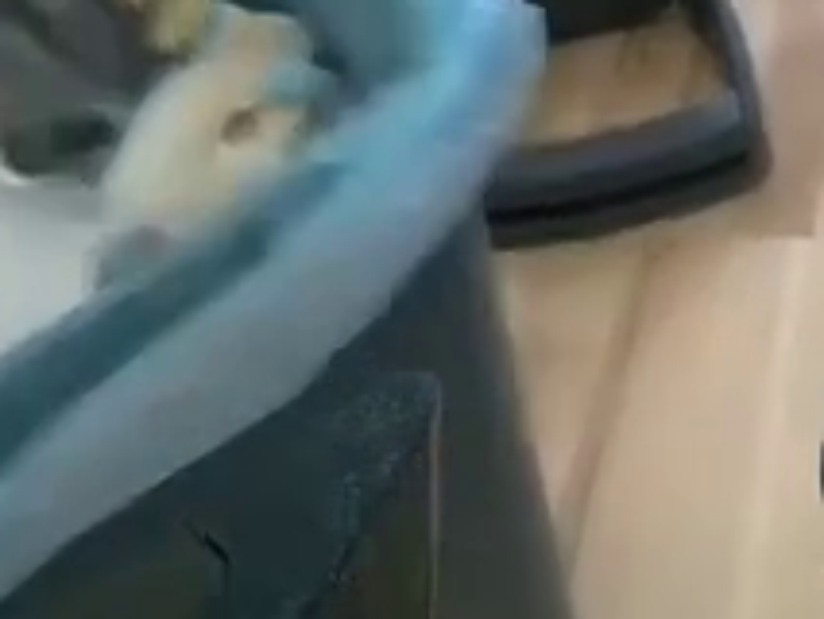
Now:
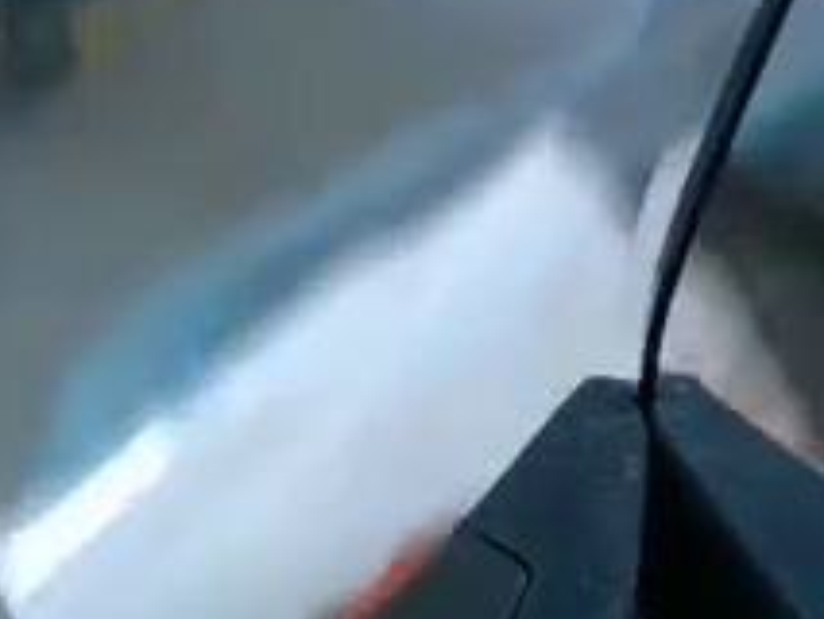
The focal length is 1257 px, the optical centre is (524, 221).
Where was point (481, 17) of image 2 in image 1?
out of view
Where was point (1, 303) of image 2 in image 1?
out of view
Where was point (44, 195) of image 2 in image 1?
out of view
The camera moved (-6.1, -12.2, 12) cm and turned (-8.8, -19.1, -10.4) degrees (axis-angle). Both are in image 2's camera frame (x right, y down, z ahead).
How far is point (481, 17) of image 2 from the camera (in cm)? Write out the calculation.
Match in image 1: out of view, so can't triangulate
Estimated depth ≈ 251.5 cm
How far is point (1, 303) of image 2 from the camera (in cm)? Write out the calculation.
Match in image 1: out of view, so can't triangulate
Estimated depth ≈ 231.2 cm
